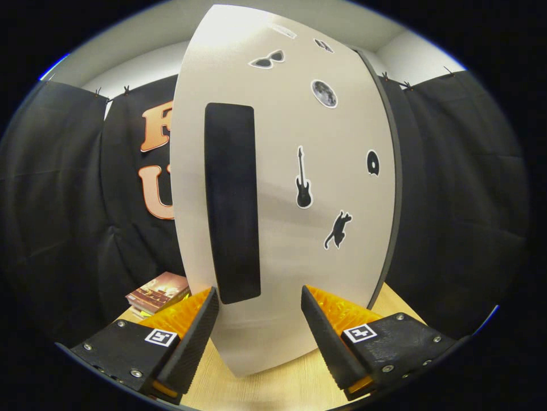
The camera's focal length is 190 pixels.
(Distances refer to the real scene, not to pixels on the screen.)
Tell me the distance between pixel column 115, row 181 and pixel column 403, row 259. about 170.1 cm
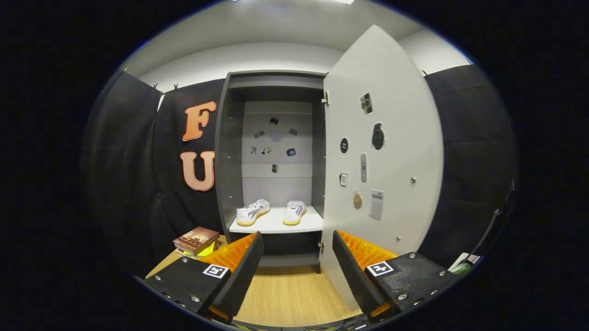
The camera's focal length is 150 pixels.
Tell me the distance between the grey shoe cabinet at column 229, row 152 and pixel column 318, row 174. about 37.7 cm
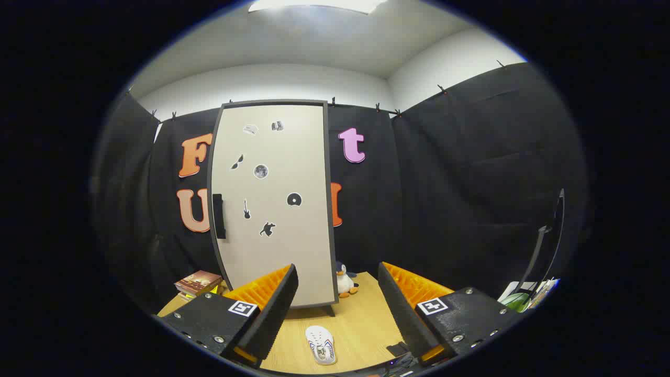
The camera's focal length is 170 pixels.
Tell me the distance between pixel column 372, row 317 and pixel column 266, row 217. about 59.6 cm
